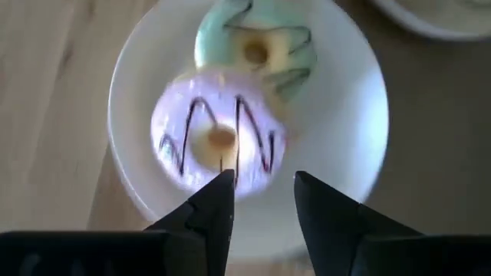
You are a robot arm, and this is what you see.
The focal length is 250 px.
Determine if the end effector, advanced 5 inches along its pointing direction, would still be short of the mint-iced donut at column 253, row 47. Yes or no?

No

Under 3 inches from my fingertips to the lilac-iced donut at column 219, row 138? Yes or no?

Yes

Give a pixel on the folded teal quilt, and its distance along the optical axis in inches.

Not in frame

